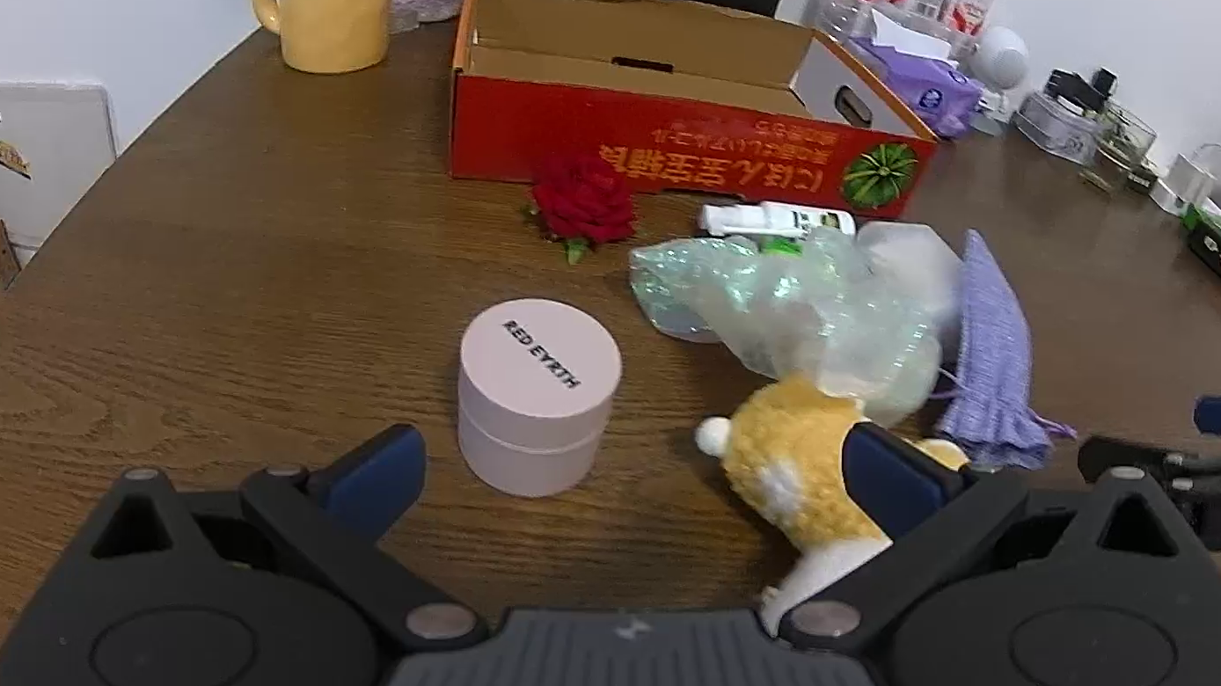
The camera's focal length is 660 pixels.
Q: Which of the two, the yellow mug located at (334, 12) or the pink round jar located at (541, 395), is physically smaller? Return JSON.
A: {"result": "pink round jar"}
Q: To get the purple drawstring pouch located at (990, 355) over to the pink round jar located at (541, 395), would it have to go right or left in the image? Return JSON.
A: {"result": "left"}
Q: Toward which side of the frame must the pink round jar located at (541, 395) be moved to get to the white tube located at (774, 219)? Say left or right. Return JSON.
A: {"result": "right"}
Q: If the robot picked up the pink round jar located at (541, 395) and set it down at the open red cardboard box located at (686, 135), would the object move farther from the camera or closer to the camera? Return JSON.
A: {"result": "farther"}
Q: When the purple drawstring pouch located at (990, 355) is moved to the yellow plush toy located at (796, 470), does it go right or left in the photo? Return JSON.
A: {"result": "left"}
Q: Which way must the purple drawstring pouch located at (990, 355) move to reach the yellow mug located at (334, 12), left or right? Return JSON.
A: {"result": "left"}
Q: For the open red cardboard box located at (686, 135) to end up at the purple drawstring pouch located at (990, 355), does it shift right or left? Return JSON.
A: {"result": "right"}
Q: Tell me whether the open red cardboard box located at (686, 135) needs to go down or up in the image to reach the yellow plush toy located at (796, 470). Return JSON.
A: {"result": "down"}
